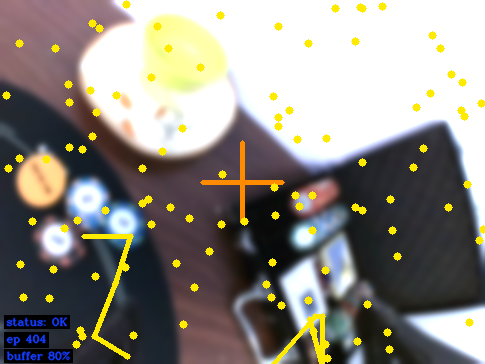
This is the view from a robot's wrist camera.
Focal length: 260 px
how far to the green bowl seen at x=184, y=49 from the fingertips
Approximately 32.0 cm.
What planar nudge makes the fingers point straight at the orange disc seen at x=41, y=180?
Left by 18.6 cm; up by 1.4 cm.
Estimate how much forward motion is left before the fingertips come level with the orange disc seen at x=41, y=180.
Approximately 10.2 cm.
